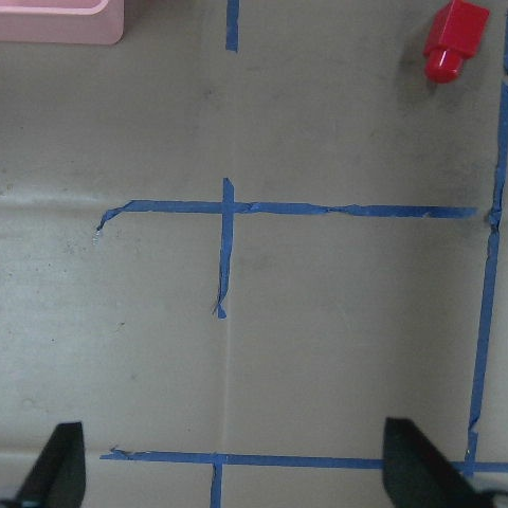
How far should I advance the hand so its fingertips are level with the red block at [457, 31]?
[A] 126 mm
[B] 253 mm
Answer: B
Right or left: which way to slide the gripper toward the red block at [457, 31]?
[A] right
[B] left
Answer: A
